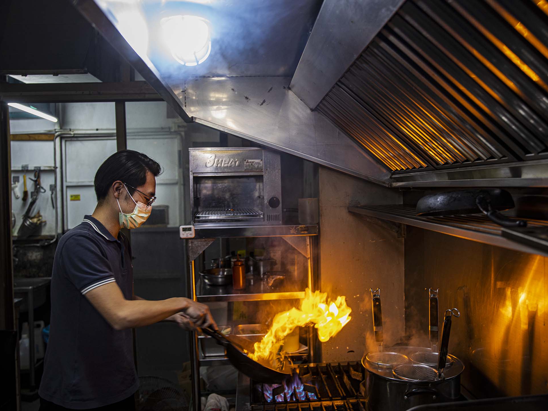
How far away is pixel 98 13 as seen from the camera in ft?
3.28

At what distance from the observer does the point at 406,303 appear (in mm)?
2709

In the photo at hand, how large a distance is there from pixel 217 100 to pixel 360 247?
4.68 feet

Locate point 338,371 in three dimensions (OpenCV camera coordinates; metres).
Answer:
(0.38, 0.99, 2.28)

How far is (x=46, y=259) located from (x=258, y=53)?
418cm

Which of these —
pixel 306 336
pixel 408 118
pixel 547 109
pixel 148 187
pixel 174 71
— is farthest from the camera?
pixel 306 336

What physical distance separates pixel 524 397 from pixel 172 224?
426 cm

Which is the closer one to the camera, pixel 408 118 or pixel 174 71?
pixel 408 118

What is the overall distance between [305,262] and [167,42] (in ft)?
6.12

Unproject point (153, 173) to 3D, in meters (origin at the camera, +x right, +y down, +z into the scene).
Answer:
(-0.59, -0.16, 1.90)

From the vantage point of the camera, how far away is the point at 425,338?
2506mm

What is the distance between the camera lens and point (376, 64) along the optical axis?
1.40 metres

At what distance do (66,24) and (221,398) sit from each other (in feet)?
10.0

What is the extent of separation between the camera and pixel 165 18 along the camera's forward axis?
1.89 m

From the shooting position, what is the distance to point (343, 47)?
4.87 feet

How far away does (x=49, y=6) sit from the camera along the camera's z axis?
9.75 ft

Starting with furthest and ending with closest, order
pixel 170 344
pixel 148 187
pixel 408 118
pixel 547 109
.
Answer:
1. pixel 170 344
2. pixel 148 187
3. pixel 408 118
4. pixel 547 109

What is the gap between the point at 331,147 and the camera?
253 centimetres

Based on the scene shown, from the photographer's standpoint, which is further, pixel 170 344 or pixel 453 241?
pixel 170 344

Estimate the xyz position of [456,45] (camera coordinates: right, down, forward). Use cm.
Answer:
(49, -43, 102)

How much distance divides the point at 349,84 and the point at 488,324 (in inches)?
50.2

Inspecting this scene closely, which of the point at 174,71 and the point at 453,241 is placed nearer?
the point at 453,241

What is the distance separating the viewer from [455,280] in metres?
2.04
